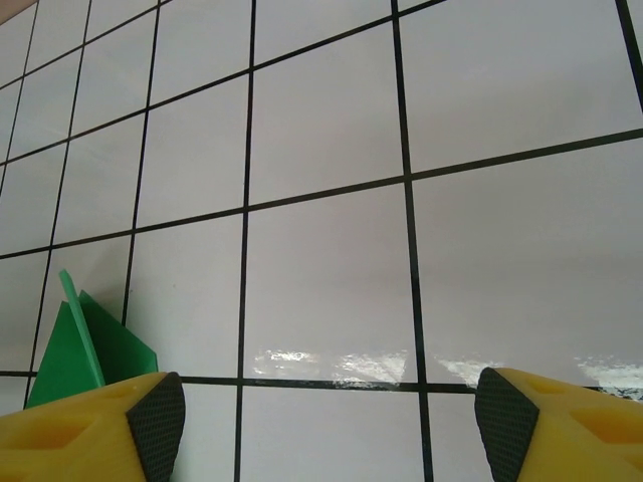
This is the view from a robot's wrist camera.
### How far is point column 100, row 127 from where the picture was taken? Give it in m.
0.334

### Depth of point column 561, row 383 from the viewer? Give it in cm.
7.8

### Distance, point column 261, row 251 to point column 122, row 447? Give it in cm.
16.6

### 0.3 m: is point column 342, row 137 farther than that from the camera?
No.

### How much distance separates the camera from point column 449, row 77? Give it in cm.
20.2

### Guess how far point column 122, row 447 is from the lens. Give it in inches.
2.6

